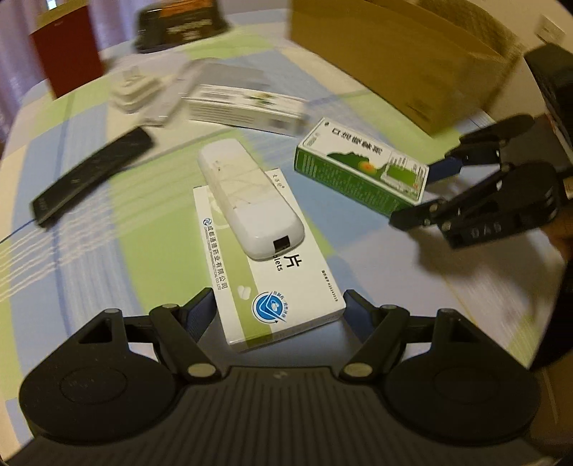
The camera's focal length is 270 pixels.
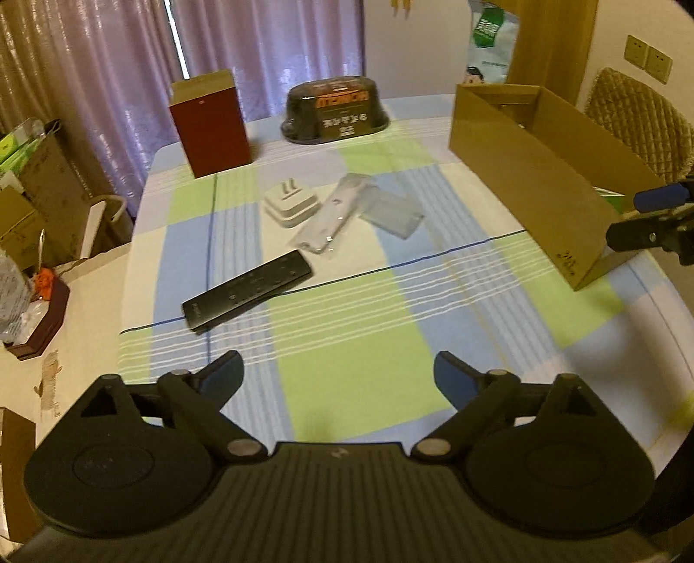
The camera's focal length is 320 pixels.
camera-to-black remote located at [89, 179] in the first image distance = 20.5 cm
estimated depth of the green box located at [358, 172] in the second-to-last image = 20.5 cm
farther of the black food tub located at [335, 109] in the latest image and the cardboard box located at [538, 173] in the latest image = the black food tub
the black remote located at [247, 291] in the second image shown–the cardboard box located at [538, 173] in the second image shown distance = 37.5 cm
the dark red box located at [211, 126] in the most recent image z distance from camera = 43.3 cm
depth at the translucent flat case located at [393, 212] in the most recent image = 42.0 cm
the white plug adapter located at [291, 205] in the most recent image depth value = 40.3 cm
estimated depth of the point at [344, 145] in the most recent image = 52.9 cm
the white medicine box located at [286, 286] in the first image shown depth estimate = 14.2 cm
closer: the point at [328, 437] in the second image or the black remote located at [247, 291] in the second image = the point at [328, 437] in the second image
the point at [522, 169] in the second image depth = 35.8 cm
